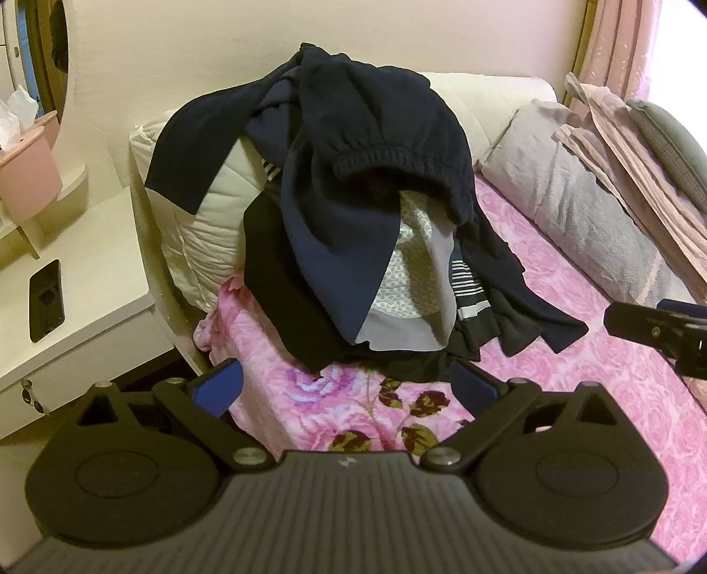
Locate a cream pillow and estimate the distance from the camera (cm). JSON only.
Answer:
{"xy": [208, 230], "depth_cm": 58.4}

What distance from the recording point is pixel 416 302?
0.50m

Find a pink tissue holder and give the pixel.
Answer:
[27,177]

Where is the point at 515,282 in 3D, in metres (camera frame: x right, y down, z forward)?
(0.341, 0.003, 0.623)

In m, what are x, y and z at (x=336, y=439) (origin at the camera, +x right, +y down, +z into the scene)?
(-0.020, 0.231, 0.436)

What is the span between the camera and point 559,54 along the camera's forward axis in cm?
118.0

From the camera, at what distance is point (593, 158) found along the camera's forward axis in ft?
2.39

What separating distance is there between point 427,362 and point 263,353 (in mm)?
270

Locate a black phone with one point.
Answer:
[44, 300]

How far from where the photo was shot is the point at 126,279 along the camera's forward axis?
415 mm

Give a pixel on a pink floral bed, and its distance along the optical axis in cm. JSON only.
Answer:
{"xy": [354, 411], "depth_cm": 47.1}

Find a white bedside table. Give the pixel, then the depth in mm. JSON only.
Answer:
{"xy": [89, 309], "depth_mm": 374}

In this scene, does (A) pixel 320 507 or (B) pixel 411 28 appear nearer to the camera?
(A) pixel 320 507

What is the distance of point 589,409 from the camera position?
0.230 ft

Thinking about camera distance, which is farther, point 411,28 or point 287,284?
point 411,28

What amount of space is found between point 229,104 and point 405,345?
1.579 feet

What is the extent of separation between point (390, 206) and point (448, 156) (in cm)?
10.9

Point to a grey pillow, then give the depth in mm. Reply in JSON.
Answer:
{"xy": [583, 212], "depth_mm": 713}

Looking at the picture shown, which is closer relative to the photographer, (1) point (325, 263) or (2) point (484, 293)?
(1) point (325, 263)

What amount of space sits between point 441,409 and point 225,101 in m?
0.62

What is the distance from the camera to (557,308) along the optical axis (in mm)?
630

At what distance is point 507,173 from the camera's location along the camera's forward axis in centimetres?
86.9

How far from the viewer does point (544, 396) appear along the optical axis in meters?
0.08
